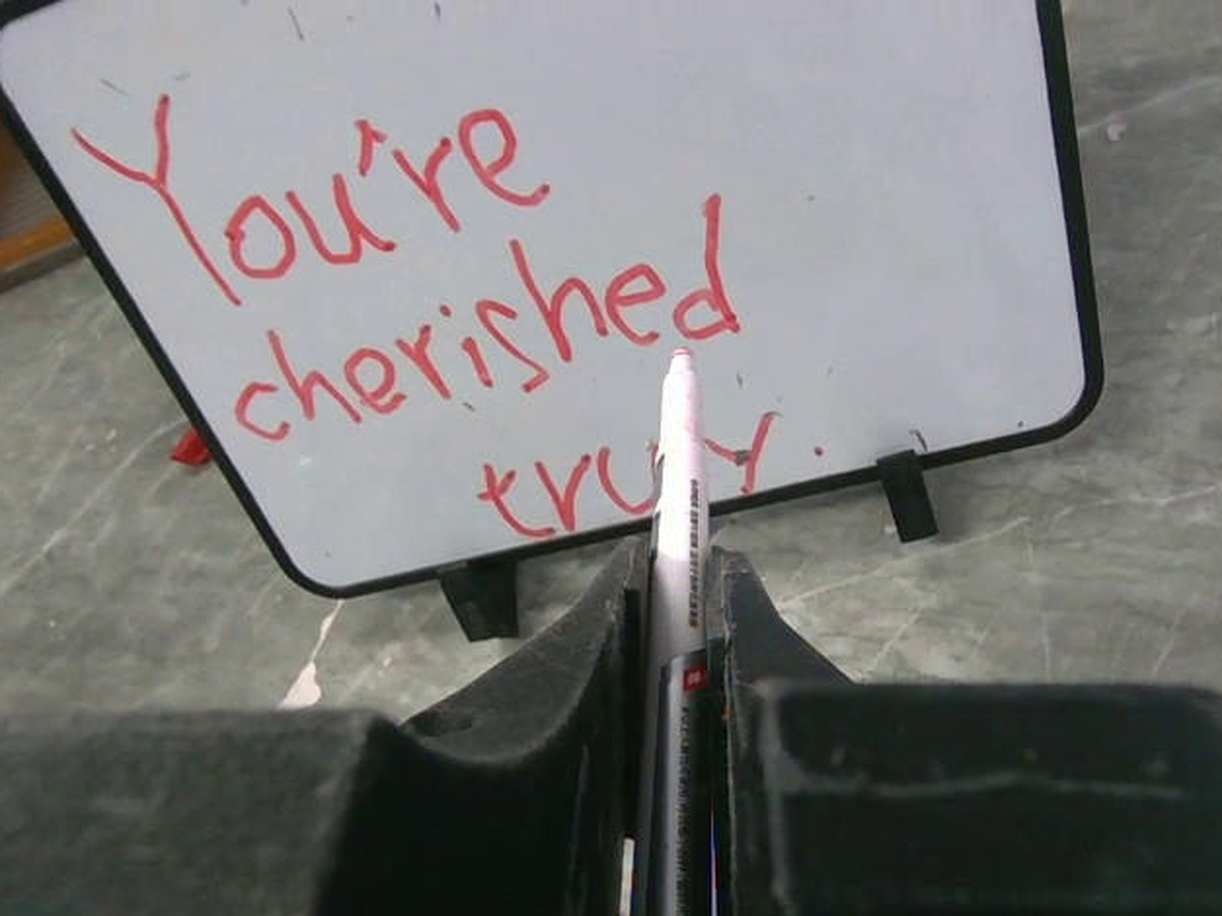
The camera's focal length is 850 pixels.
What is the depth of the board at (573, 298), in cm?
26.9
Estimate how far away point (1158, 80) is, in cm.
36.4
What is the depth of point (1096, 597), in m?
0.273
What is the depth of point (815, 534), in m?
0.309
